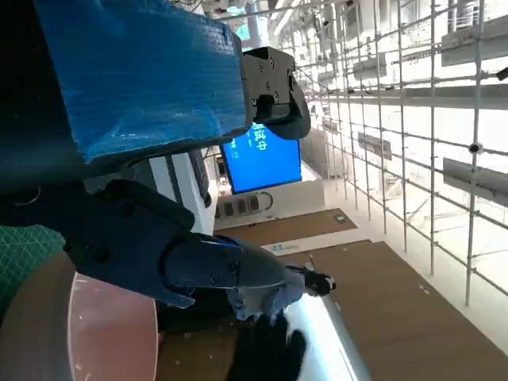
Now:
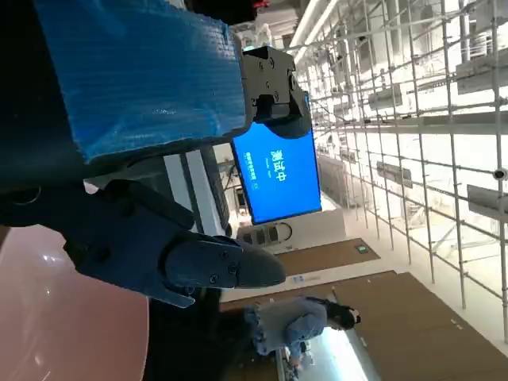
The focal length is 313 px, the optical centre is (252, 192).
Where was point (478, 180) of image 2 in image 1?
[454, 153]
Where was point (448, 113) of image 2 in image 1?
[430, 85]
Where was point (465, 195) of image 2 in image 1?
[441, 168]
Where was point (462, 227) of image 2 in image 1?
[436, 199]
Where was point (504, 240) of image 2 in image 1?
[473, 212]
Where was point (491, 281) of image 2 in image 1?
[458, 250]
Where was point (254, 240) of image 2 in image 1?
[235, 209]
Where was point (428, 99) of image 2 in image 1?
[412, 70]
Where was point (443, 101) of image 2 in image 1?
[426, 73]
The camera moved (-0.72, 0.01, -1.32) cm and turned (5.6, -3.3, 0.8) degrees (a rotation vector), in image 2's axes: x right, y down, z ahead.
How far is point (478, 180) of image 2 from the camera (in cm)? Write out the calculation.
Same point in image 1: (454, 153)
Lens distortion: small
Corrected for the turn = (454, 153) rotated by (-5.6, 3.3, -0.8) degrees = (478, 180)
Shift in x = 478 − 478 = 0 px, too small to triangulate
Depth by eye ≈ 248.8 cm
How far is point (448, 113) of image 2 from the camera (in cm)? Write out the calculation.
Same point in image 1: (430, 85)
Lens distortion: small
Corrected for the turn = (430, 85) rotated by (-5.6, 3.3, -0.8) degrees = (448, 113)
Shift in x = 448 − 448 = 0 px, too small to triangulate
Depth by eye ≈ 260.7 cm
